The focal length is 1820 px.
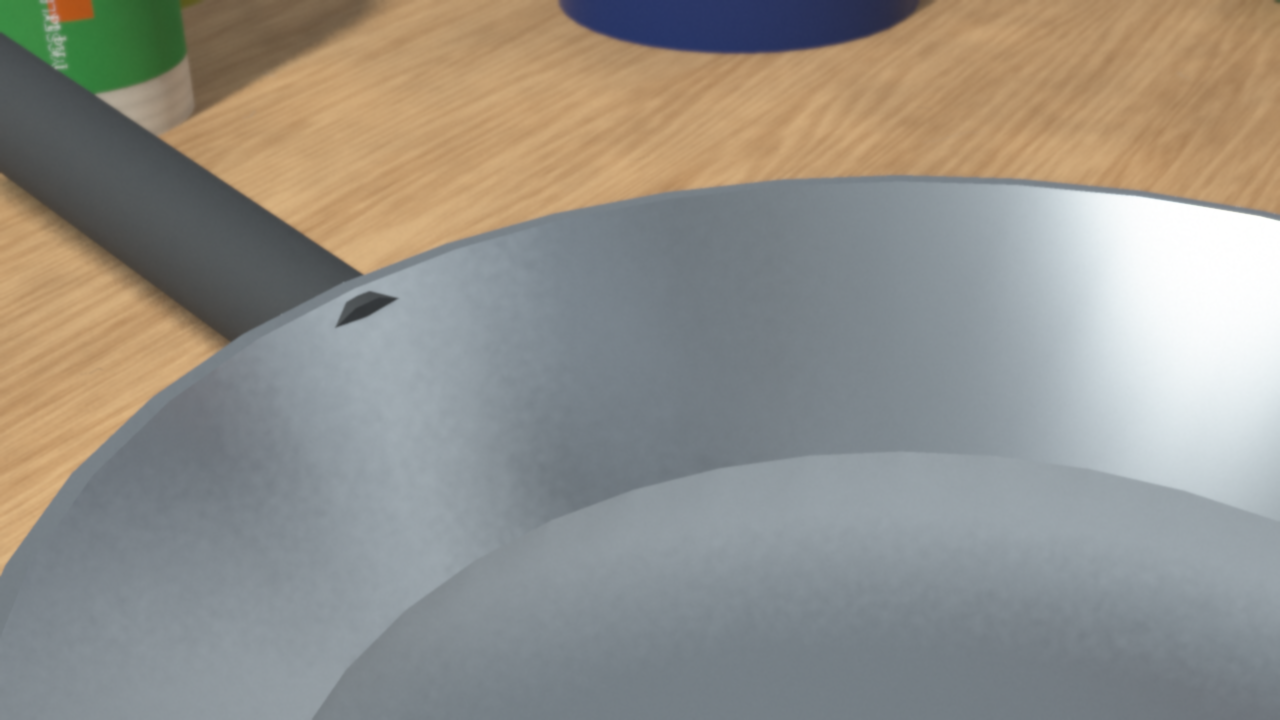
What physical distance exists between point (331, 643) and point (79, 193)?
0.323 ft

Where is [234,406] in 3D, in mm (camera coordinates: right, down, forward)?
(-59, 7, 266)

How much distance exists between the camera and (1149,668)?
0.873ft

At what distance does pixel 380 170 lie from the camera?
1.460 ft

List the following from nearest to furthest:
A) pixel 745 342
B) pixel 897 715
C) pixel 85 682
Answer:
pixel 85 682 < pixel 897 715 < pixel 745 342

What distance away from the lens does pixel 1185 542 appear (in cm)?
29.4

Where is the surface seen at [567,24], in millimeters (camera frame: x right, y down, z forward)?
(-22, -100, 540)

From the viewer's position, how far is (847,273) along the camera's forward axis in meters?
0.320

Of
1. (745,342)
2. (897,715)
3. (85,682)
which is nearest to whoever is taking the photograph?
(85,682)

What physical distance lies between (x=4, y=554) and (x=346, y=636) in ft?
0.232

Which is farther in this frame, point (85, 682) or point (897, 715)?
point (897, 715)

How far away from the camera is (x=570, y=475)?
0.305 metres

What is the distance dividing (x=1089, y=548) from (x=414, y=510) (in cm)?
10.8

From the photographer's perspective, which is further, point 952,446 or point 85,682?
point 952,446

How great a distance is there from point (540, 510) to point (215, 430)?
0.061 meters

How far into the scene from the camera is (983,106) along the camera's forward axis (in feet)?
1.563

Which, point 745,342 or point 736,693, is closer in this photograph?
point 736,693

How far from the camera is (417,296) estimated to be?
0.294 m

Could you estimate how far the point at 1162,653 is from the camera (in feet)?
0.882

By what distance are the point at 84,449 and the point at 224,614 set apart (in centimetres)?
9.4

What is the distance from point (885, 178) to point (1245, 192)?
0.467 feet

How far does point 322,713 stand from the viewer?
260 millimetres

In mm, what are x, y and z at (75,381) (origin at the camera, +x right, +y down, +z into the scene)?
(-110, 4, 355)
